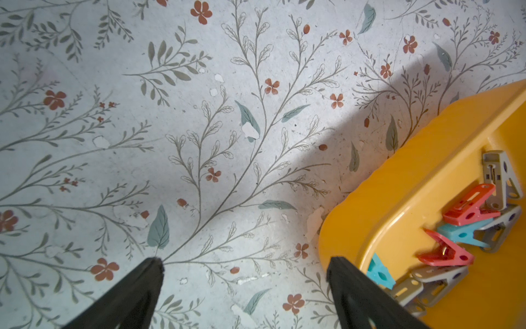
[request] Is the teal clothespin near (x=379, y=274) positioned less than 20 cm from the arm's fingertips? Reply YES or NO.
[reply] YES
